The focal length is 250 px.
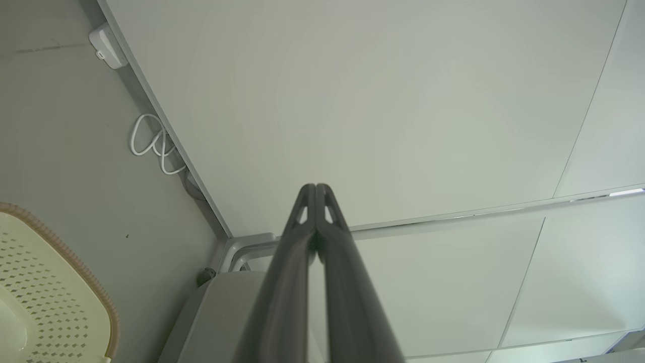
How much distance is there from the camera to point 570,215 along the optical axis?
83.1 centimetres

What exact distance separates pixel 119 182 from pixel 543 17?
1078 mm

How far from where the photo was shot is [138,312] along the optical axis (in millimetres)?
569

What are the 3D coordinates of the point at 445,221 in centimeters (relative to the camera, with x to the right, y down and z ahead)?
(43.2, 16.6, 86.5)

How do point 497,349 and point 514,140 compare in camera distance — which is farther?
point 497,349

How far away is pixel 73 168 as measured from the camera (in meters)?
0.485

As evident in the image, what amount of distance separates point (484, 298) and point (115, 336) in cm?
130.7

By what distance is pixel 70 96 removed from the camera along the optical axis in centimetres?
50.0

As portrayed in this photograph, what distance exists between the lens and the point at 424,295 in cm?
108.3

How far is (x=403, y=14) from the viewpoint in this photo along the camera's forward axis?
1.806 feet

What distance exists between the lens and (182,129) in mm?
701

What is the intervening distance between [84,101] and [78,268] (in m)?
0.408

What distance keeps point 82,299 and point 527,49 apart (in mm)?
1017

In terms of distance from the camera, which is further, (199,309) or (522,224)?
(522,224)

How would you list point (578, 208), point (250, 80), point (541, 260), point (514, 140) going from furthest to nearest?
point (541, 260), point (578, 208), point (514, 140), point (250, 80)

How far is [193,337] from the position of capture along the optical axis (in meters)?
0.591

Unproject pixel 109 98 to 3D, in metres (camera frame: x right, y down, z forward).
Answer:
(-0.533, -0.188, 0.593)
